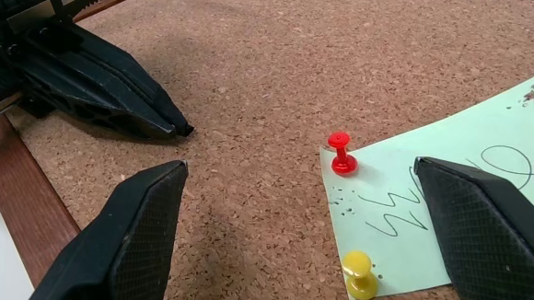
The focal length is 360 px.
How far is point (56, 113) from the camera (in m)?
0.17
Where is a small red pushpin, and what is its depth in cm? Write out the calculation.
Location: (345, 165)
Endpoints: (339, 131), (345, 174)
Size in the image = sqrt((345 - 339)**2 + (174 - 131)**2) = 43 px
Physical size ~ 1.5 cm
Depth = focal length * physical size / size in the image = 360 * 1.5 / 43 = 12.6 cm
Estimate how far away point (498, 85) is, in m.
0.14
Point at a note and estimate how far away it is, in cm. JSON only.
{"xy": [511, 135], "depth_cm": 12.0}
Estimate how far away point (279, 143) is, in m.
0.14
